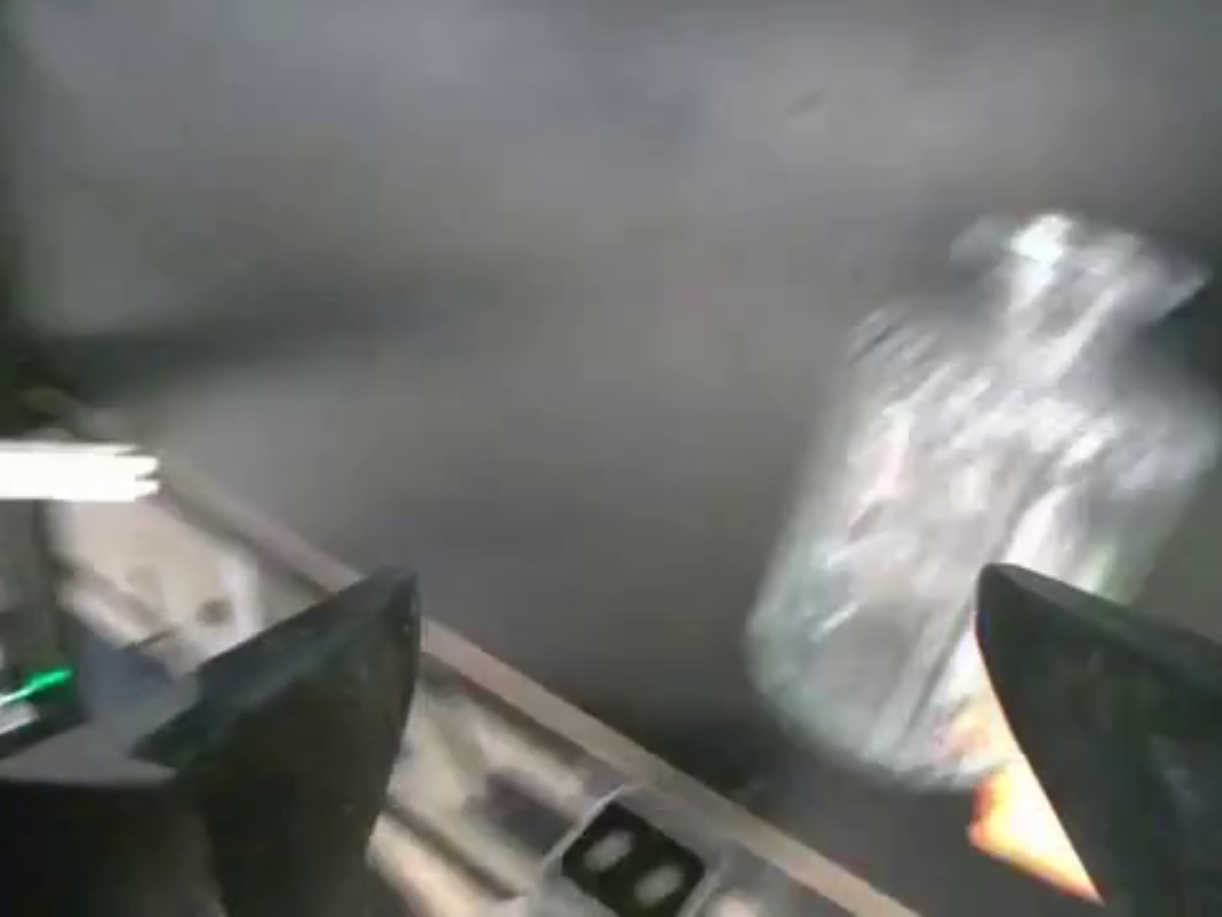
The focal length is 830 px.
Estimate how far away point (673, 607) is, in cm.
25.0
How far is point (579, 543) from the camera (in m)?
0.264
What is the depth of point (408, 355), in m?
0.280
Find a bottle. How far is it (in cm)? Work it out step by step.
Position in the image: (1017, 441)
Edges: (832, 404), (1137, 584)
Size in the image = sqrt((1137 - 832)^2 + (584 - 404)^2) = 354 px
Physical size: about 7.6 cm
Distance = focal length * physical size / size in the image = 830 * 7.6 / 354 = 17.8 cm
